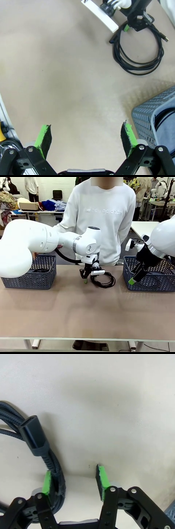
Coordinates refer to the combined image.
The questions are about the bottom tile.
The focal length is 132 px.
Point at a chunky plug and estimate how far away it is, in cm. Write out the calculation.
Location: (35, 436)
Edges: (25, 441), (44, 432)
Apparent size = √((44 - 25)² + (441 - 432)²) = 21 px
Actual size ≈ 1.7 cm
Depth = focal length · actual size / apparent size = 132 · 1.7 / 21 = 10.7 cm
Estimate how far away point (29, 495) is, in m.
0.165
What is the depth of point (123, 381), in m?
0.116
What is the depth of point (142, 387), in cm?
11.9
